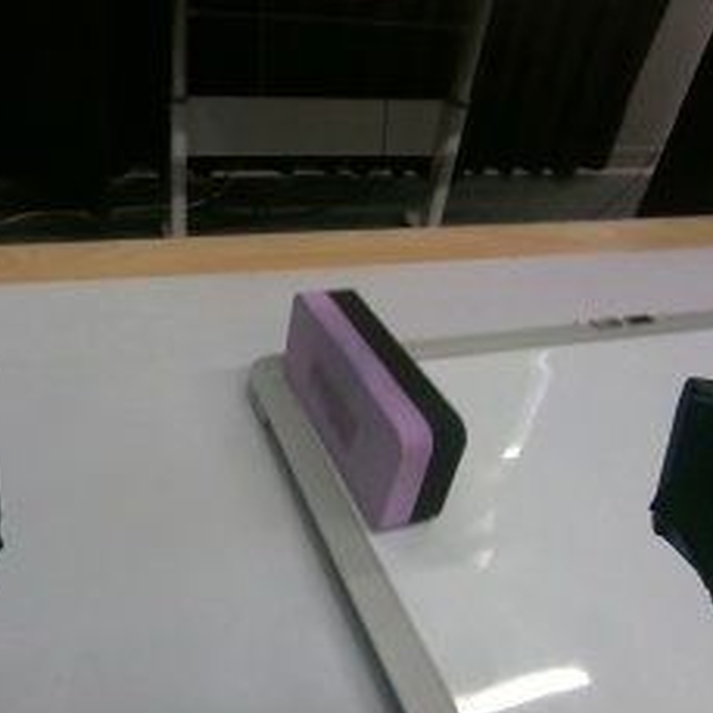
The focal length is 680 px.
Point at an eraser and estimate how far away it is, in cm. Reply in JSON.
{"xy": [387, 424], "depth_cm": 24.2}
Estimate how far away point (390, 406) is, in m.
0.243
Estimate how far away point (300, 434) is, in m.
0.303
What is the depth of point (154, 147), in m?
1.885
